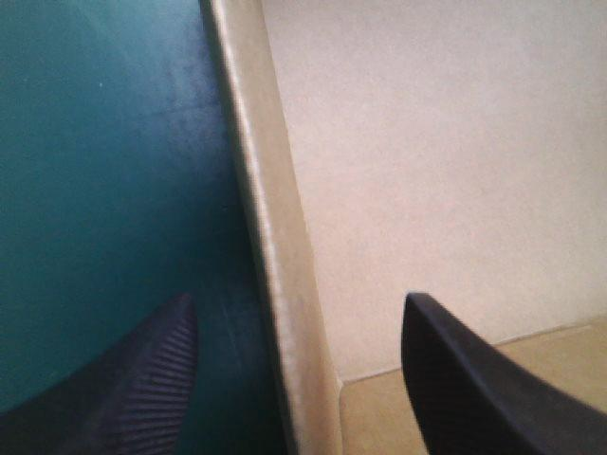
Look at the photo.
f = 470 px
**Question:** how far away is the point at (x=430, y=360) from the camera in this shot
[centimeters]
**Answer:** 9.9 cm or so.

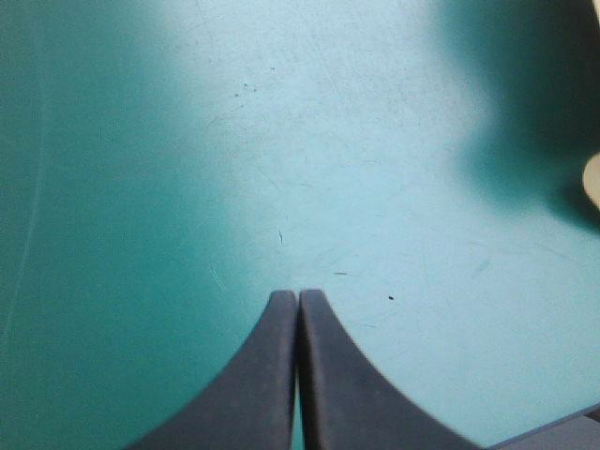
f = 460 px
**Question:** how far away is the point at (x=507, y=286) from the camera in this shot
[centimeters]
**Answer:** 30.9 cm or so.

